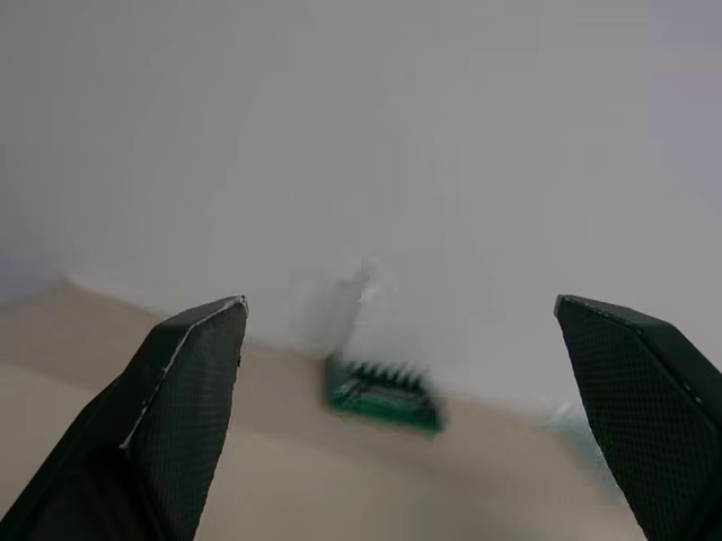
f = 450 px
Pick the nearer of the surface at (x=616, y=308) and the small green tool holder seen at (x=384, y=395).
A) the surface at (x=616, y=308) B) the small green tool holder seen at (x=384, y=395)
A)
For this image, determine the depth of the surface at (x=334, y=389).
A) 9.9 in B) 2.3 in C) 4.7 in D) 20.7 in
D)
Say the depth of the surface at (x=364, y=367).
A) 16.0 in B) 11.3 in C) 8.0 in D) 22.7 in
D)
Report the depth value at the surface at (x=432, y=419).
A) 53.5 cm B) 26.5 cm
A)
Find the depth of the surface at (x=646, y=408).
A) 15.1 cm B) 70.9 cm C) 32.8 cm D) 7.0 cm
D)
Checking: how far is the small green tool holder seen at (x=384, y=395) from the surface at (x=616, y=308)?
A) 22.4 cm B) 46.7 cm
B)
